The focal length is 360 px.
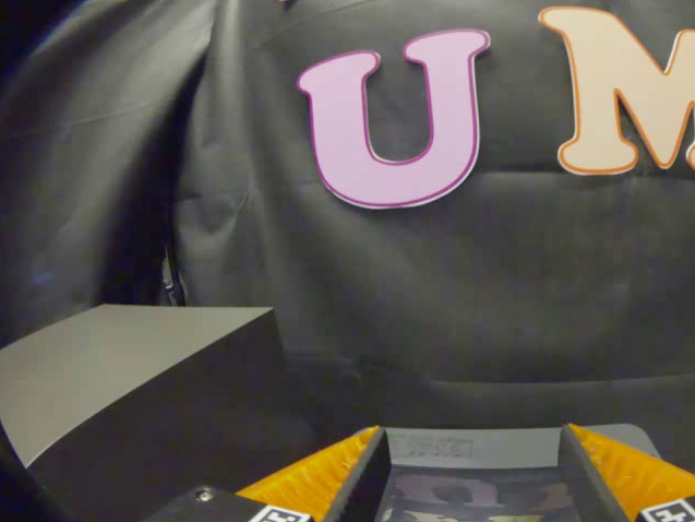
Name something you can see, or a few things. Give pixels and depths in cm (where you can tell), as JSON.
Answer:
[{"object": "grey box-shaped block", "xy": [123, 363]}, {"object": "black cloth wall", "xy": [484, 298], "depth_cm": 46.9}]

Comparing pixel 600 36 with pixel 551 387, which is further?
pixel 551 387

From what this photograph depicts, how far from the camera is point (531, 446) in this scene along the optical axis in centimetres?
29.9

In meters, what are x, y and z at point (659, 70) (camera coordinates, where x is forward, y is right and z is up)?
(0.268, 0.358, 0.312)

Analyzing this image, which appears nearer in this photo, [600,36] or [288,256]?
[600,36]

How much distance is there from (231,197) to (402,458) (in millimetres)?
533

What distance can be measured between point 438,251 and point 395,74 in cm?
30.1

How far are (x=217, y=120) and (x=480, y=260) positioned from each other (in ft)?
1.796

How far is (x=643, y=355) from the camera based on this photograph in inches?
14.75

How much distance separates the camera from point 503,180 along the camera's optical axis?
0.417m

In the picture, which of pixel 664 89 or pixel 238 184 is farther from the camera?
pixel 238 184

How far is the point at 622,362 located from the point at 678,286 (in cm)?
16.0

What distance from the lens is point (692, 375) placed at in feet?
1.102

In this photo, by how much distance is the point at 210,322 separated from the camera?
1.038ft

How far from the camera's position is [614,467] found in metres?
0.073

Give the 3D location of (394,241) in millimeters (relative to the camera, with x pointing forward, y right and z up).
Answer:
(511, 67, 31)

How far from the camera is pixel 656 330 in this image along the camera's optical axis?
36.0 cm

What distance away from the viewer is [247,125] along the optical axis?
57.9 centimetres
